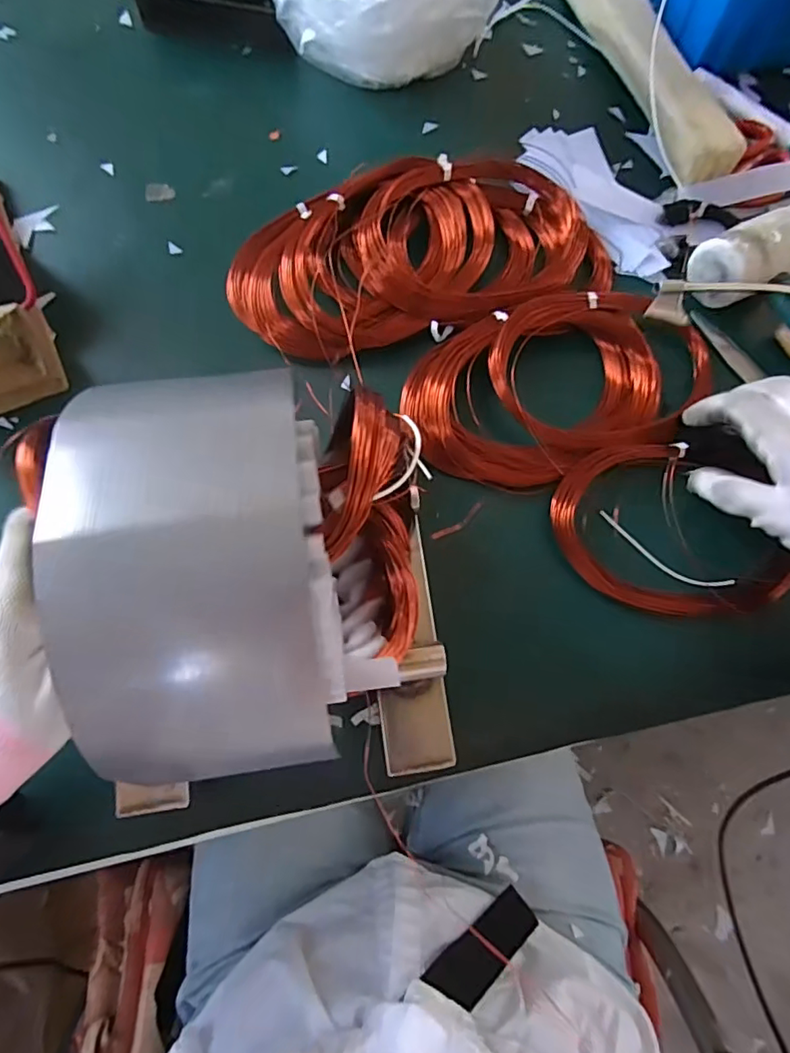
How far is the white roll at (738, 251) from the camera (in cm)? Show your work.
Edges: (686, 279), (789, 226)
Real size ≈ 8.2 cm
Size in the image = √((789 - 686)² + (279 - 226)²) = 116 px
Focal length ≈ 540 px
Depth = focal length · real size / size in the image = 540 · 8.2 / 116 = 38.2 cm
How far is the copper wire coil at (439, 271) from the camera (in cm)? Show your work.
Edges: (227, 301), (580, 208)
Real size ≈ 25.9 cm
Size in the image = √((580 - 227)² + (301 - 208)²) = 365 px
Depth = focal length · real size / size in the image = 540 · 25.9 / 365 = 38.3 cm
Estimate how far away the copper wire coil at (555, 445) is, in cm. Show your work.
Edges: (421, 442), (702, 338)
Real size ≈ 19.9 cm
Size in the image = √((702 - 421)² + (442 - 338)²) = 300 px
Depth = focal length · real size / size in the image = 540 · 19.9 / 300 = 35.8 cm
